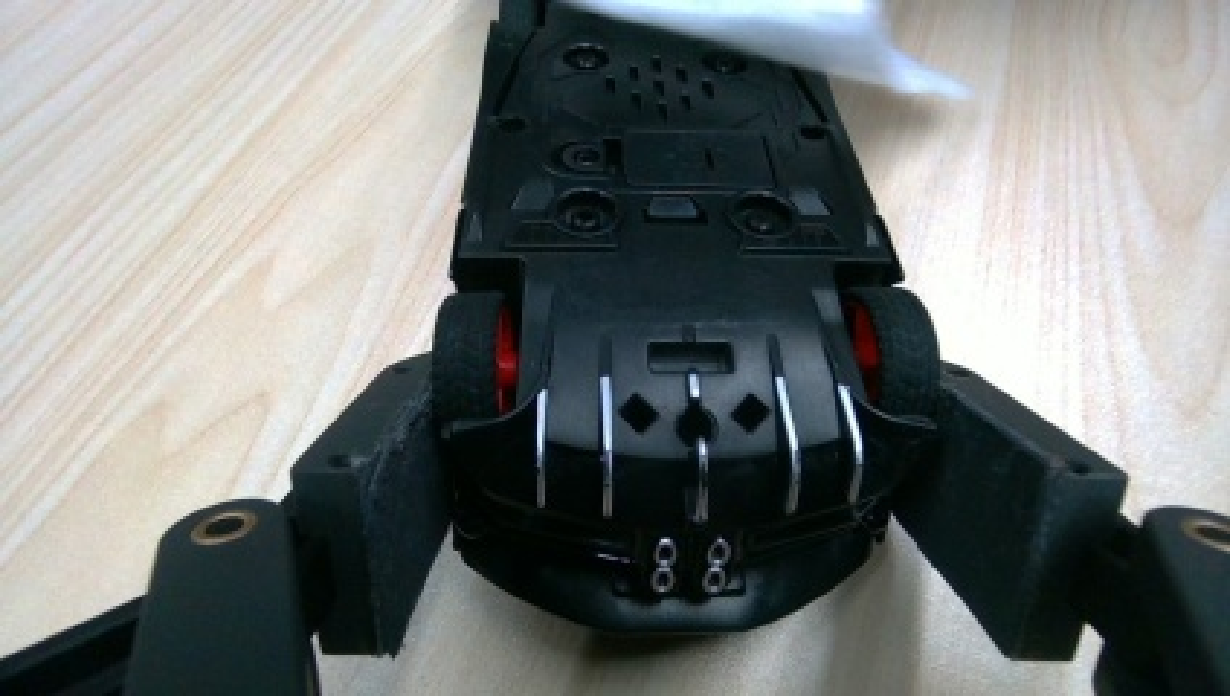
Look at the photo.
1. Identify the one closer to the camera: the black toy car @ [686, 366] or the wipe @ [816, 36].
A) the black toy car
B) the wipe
A
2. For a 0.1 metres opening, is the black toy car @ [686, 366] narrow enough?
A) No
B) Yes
B
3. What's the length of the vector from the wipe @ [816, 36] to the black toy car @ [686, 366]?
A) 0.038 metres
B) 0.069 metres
B
